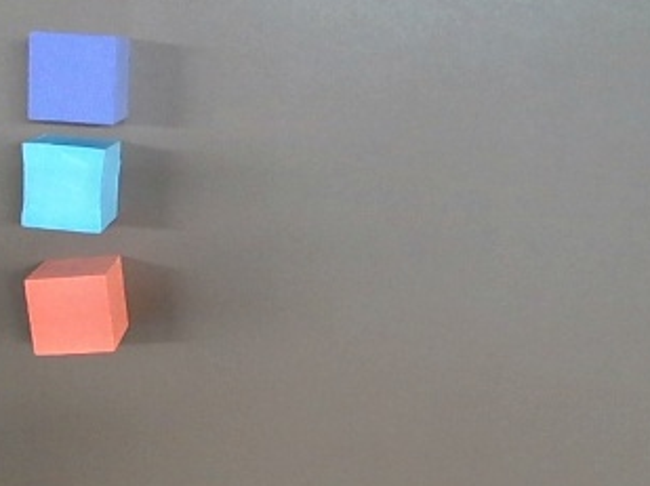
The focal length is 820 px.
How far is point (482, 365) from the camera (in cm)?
66.7
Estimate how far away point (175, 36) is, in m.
0.610
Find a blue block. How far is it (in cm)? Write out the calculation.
Location: (78, 70)
Edges: (30, 75), (128, 81)
Apparent size = √((128 − 30)² + (81 − 75)²) = 98 px
True size ≈ 6.8 cm
Distance from the camera = focal length × true size / apparent size = 820 × 6.8 / 98 = 56.9 cm
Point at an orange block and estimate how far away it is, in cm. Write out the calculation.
Location: (74, 295)
Edges: (29, 309), (125, 302)
Apparent size = √((125 − 29)² + (309 − 302)²) = 96 px
True size ≈ 7.2 cm
Distance from the camera = focal length × true size / apparent size = 820 × 7.2 / 96 = 61.5 cm
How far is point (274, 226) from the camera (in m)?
0.645
